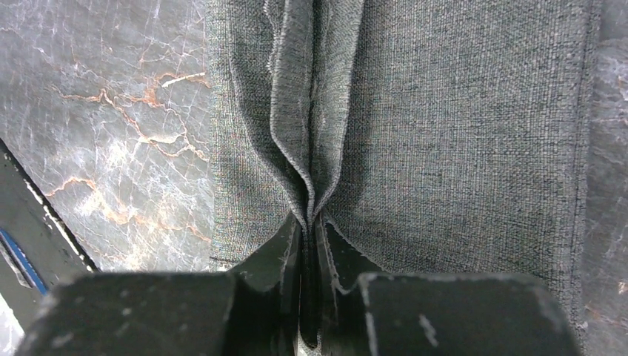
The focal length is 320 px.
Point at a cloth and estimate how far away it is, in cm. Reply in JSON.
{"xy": [400, 107], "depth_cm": 13.0}
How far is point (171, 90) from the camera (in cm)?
19.1
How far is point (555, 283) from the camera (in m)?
0.10
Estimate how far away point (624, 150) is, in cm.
10.9
